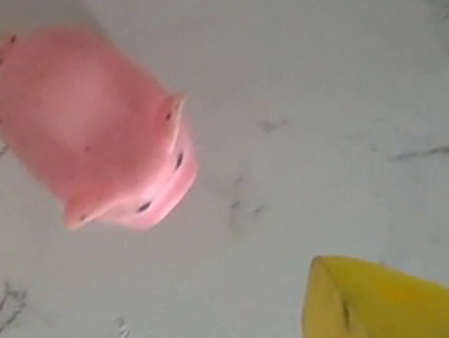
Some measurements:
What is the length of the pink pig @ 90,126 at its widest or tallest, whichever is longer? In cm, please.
4.8
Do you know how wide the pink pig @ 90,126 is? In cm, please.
3.1
